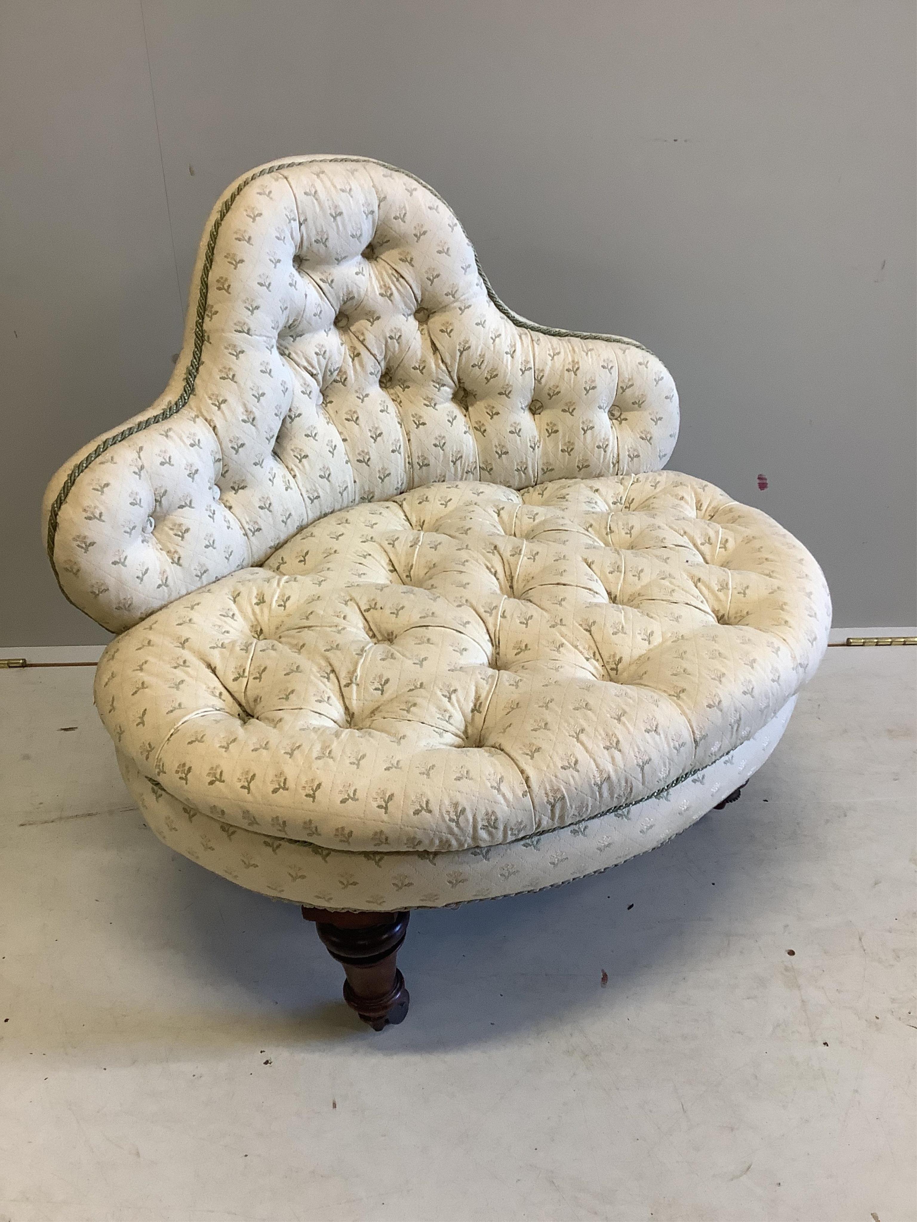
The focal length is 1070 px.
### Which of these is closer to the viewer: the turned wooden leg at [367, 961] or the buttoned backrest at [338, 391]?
turned wooden leg

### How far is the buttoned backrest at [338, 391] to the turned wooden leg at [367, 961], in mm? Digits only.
727

